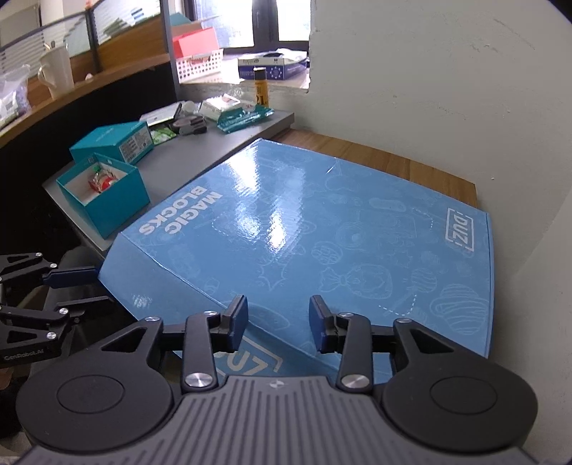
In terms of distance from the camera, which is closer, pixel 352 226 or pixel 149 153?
pixel 352 226

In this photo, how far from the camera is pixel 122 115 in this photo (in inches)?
22.47

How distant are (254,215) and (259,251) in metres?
0.046

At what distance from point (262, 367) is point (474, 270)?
0.198 m

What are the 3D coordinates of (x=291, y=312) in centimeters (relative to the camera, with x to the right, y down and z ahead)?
(1.0, 5.0, 17.7)

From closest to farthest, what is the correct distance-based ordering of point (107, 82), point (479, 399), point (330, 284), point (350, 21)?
point (479, 399)
point (330, 284)
point (350, 21)
point (107, 82)

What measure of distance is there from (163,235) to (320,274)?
145mm

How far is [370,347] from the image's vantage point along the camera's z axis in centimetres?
7.2

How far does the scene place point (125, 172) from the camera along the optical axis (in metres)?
0.319

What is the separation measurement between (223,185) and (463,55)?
0.441m

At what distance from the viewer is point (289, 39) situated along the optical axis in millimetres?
1255

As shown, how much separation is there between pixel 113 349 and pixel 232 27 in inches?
78.50

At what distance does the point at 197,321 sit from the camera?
89mm

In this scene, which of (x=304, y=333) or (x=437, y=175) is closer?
(x=304, y=333)

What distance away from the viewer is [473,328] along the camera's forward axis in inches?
6.06

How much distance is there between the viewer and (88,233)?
289 mm

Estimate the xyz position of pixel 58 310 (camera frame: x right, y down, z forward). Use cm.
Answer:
(-17.3, 5.6, 15.1)

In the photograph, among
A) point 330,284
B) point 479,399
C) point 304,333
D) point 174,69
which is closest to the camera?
point 479,399

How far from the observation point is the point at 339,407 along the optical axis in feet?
0.155

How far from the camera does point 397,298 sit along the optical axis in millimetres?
181

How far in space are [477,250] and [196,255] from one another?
0.263 meters

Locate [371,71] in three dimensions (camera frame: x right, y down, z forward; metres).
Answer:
(0.175, -0.311, 0.399)

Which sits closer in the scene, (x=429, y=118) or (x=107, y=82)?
(x=429, y=118)
